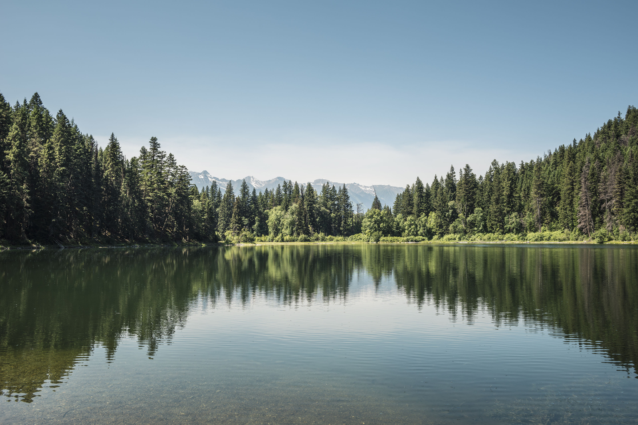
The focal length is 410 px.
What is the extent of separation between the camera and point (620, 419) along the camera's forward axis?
365 inches

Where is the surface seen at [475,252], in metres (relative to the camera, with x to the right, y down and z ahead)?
(28.37, 7.26, 73.62)

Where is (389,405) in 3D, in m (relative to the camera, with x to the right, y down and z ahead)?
(1.73, 4.75, 9.94)

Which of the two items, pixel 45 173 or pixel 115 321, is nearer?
pixel 115 321

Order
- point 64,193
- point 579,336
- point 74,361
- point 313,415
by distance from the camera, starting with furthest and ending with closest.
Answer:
point 64,193 → point 579,336 → point 74,361 → point 313,415

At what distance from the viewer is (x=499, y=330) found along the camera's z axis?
17.9 meters

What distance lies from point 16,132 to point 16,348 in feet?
239

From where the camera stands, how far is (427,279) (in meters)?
36.0

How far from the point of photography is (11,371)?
1199 centimetres

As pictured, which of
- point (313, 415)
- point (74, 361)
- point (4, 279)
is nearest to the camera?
point (313, 415)

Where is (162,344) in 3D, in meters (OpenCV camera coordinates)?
(-6.01, 5.06, 15.54)

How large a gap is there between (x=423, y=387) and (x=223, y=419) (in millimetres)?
5476

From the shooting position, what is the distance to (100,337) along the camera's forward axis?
53.0 ft

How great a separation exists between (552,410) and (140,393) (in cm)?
1031

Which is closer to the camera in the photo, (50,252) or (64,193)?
(50,252)

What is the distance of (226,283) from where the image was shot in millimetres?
33750

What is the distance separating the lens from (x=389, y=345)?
15.6 metres

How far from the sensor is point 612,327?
1806 cm

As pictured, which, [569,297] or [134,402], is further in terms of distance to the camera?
[569,297]

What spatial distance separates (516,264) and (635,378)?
128 feet

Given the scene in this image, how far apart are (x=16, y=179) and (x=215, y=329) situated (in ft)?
217

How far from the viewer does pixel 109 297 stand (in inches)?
1004

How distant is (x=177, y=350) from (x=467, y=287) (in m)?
23.1
